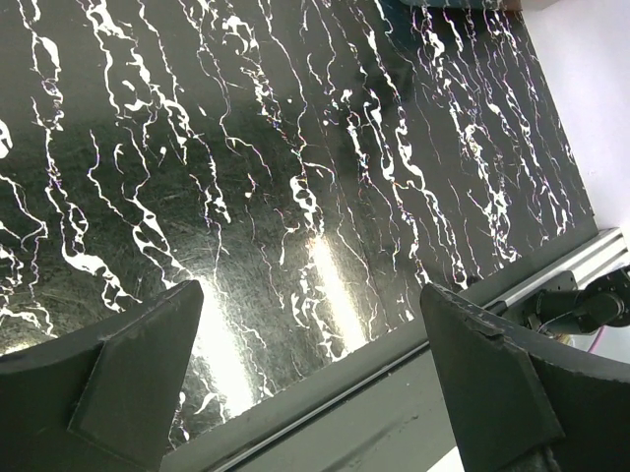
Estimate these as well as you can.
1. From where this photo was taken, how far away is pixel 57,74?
0.330 m or so.
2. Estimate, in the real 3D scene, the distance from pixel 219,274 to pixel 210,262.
Approximately 0.015 m.
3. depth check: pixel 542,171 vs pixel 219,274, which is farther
Probably pixel 542,171.
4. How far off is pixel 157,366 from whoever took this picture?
0.108 m, roughly.
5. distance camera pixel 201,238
Its depth is about 0.365 m.
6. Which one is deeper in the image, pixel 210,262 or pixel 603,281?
Pixel 603,281 sits farther back.
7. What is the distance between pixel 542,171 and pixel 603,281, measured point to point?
It comes to 0.245 m.
